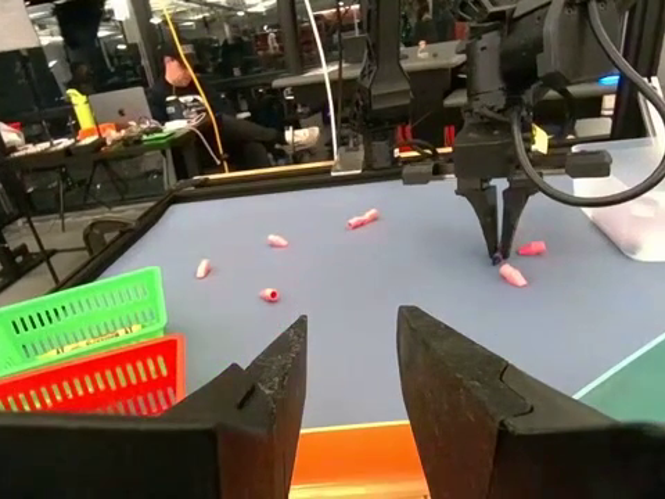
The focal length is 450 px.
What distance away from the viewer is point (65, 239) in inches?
126.24

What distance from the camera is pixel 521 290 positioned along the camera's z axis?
0.407m

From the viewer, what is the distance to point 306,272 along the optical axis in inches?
19.09

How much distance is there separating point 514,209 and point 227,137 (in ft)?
7.224

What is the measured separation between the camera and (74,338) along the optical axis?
1.295 ft

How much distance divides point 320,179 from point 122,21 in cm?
324.4

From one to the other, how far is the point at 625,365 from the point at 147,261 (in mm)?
513

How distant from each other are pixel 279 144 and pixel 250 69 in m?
1.321

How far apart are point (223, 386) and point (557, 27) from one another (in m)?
0.365

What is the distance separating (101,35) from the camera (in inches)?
124.92

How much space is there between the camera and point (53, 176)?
3349 mm

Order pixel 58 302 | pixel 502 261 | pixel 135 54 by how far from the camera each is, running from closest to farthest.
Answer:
pixel 58 302 → pixel 502 261 → pixel 135 54

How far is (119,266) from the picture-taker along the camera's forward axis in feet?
1.844

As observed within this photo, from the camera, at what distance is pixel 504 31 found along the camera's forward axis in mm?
383

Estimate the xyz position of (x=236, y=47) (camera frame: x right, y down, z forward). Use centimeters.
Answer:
(-74.2, -153.8, 338.5)

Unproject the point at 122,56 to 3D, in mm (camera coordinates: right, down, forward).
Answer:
(-1571, -1443, 3243)

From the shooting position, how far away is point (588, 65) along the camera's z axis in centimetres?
34.2

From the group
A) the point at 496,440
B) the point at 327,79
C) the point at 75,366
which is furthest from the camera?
the point at 327,79

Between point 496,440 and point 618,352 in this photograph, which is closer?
point 496,440

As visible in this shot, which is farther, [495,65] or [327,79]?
[327,79]

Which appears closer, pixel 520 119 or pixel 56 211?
pixel 520 119

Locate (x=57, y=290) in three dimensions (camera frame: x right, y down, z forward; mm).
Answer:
(-310, 46, 482)

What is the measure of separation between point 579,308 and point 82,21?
382.3cm
